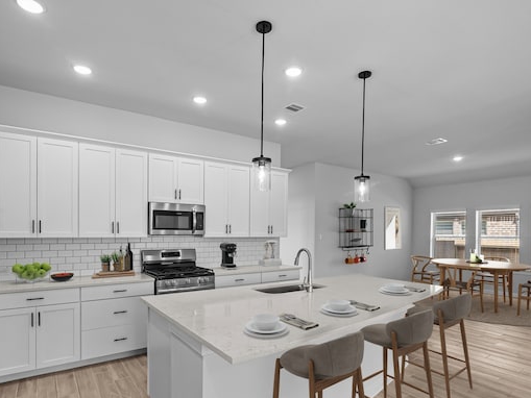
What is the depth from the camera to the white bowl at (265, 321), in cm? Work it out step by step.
Edge pixels: (252, 321), (279, 322)
Real size across the line of sight ≈ 14.2 cm
Apparent size = √((279 - 252)² + (322 - 321)²) = 27 px
Focal length ≈ 320 px
Depth = focal length × real size / apparent size = 320 × 14.2 / 27 = 168.3 cm
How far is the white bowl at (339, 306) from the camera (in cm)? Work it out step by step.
Edge pixels: (324, 308), (354, 308)
Real size across the line of sight ≈ 19.4 cm
Apparent size = 354 - 324 = 30 px
Depth = focal length × real size / apparent size = 320 × 19.4 / 30 = 206.9 cm
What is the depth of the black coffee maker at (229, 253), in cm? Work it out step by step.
Edge pixels: (228, 242), (228, 268)
Real size across the line of sight ≈ 36.6 cm
Apparent size = 268 - 242 = 26 px
Depth = focal length × real size / apparent size = 320 × 36.6 / 26 = 450.5 cm
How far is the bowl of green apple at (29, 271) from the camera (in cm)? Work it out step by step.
Edge pixels: (11, 271), (51, 268)
Real size across the line of sight ≈ 39.5 cm
Apparent size = √((51 - 11)² + (271 - 268)²) = 40 px
Depth = focal length × real size / apparent size = 320 × 39.5 / 40 = 316.0 cm
